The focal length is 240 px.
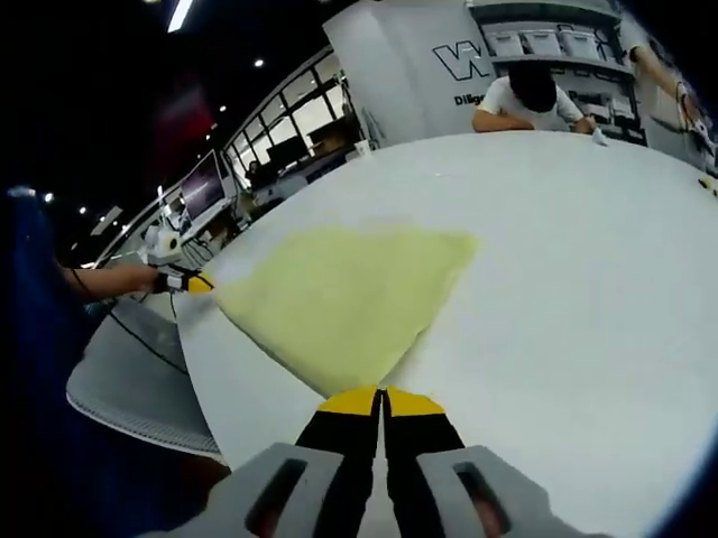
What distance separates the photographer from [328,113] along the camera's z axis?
3574mm

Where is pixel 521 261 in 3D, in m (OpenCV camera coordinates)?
(0.149, -0.016, 0.200)

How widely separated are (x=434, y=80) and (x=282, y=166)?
2292 mm

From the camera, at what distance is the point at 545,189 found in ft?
0.942

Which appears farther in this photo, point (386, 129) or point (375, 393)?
point (386, 129)

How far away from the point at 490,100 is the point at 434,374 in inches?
50.88

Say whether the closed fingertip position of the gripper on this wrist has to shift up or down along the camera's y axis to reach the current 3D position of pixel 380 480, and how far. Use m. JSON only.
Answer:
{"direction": "down", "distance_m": 0.066}

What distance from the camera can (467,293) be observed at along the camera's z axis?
7.84 inches

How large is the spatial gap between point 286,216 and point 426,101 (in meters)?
2.584

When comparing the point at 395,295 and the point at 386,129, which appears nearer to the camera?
the point at 395,295

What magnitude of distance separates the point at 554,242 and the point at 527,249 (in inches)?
1.47

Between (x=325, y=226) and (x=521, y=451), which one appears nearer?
(x=521, y=451)

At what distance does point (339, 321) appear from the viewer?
230mm

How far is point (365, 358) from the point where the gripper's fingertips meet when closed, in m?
0.060

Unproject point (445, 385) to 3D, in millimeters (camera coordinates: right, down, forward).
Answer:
(51, 73, 143)

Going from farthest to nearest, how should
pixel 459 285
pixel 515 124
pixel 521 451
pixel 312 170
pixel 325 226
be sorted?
1. pixel 312 170
2. pixel 515 124
3. pixel 325 226
4. pixel 459 285
5. pixel 521 451

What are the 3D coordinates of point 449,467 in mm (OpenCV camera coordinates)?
(22, 52, 47)

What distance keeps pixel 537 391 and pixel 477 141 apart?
2.807 ft

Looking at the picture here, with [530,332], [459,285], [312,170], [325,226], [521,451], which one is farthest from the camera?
[312,170]

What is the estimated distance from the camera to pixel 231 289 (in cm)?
40.7

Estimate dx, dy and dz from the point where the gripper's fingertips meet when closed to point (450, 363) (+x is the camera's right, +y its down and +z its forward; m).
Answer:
(0.045, 0.006, 0.026)

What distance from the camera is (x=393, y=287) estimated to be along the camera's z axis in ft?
0.794

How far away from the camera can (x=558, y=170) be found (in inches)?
12.90

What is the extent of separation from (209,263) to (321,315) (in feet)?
2.229

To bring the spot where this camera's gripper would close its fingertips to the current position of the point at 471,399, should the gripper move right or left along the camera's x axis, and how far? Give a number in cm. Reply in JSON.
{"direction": "right", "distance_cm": 5.3}

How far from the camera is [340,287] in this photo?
276 mm

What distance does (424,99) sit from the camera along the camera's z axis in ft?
7.072
